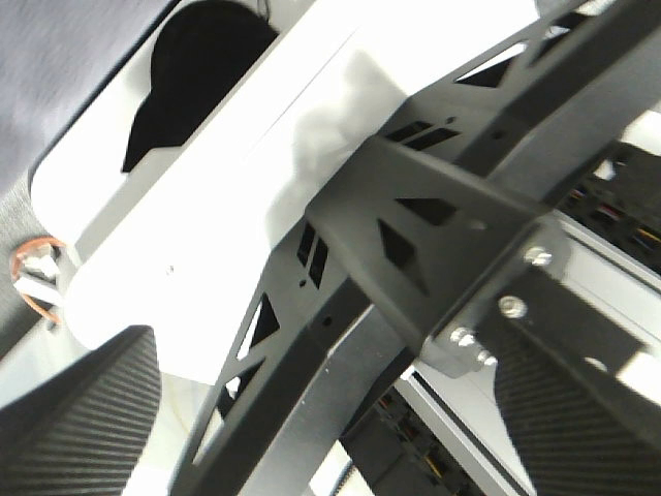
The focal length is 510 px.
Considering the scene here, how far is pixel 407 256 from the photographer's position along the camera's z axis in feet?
0.89

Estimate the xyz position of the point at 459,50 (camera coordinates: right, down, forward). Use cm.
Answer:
(10.4, -14.0, 40.9)

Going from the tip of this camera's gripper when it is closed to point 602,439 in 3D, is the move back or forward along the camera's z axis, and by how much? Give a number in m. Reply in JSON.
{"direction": "back", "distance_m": 0.040}

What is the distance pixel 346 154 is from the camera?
41.4cm

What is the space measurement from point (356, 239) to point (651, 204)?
0.604ft

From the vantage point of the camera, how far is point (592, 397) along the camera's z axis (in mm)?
85

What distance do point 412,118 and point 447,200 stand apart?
0.428 feet

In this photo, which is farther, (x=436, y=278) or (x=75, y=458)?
(x=436, y=278)

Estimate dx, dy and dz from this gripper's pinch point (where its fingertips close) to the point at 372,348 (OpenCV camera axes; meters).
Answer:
(0.028, 0.046, 0.202)

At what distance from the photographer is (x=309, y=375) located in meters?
0.30

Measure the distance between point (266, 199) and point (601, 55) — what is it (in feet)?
0.80

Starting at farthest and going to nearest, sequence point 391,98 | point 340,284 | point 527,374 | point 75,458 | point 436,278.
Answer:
point 391,98, point 340,284, point 436,278, point 527,374, point 75,458

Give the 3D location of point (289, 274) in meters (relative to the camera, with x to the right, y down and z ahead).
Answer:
(-0.029, 0.036, 0.378)

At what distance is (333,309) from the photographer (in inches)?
12.32

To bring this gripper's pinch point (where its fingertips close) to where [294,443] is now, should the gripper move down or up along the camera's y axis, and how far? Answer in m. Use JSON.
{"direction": "down", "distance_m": 0.099}

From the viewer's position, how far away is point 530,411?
0.10 metres

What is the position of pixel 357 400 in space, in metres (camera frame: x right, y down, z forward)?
(0.019, 0.116, 0.339)

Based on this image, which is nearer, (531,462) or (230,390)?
(531,462)

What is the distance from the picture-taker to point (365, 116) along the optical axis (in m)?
0.40

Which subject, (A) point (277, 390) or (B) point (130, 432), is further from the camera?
(A) point (277, 390)

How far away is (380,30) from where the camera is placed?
0.37 metres

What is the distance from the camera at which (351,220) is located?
1.108 ft

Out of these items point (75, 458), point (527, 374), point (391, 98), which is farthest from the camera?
point (391, 98)

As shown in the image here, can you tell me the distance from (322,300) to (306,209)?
0.10 m

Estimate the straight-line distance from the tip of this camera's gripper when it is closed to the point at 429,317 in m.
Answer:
0.12

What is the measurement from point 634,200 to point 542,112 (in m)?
0.10

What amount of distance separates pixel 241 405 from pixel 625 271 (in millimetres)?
275
